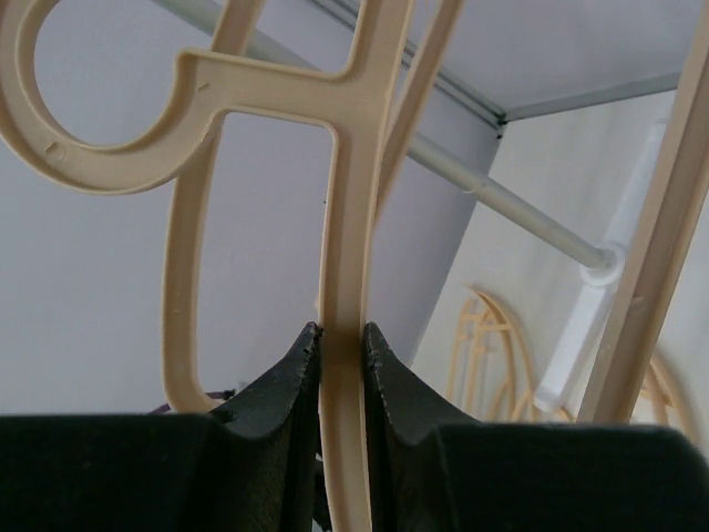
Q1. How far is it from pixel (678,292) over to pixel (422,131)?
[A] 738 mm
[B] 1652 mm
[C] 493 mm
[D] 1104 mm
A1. [C]

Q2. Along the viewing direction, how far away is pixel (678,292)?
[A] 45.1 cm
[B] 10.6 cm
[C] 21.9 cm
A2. [A]

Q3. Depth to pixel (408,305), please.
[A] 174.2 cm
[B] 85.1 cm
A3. [B]

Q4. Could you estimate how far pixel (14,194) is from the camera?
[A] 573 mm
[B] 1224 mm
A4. [A]

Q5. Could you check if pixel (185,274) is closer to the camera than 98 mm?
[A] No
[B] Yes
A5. [A]

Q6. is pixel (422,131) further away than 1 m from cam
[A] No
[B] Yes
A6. [A]

